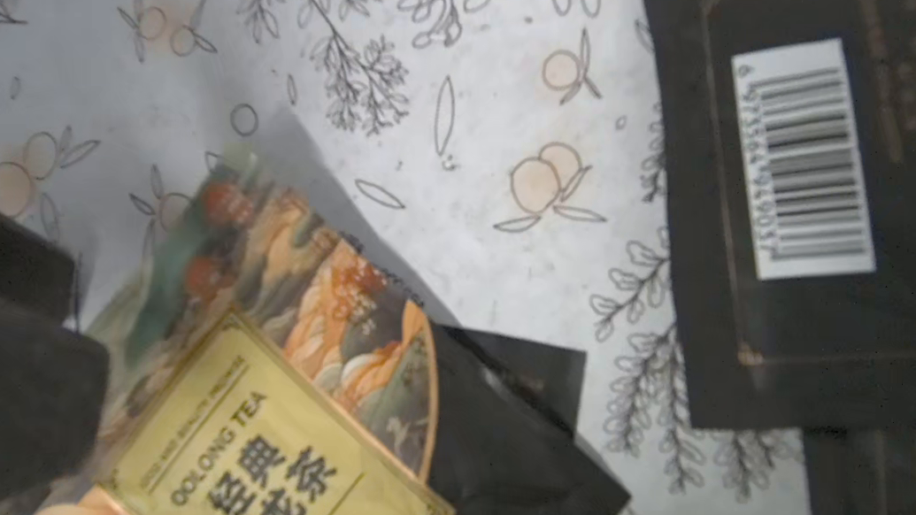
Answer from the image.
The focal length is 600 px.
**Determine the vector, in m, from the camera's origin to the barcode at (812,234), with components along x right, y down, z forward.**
[0.053, -0.006, 0.092]

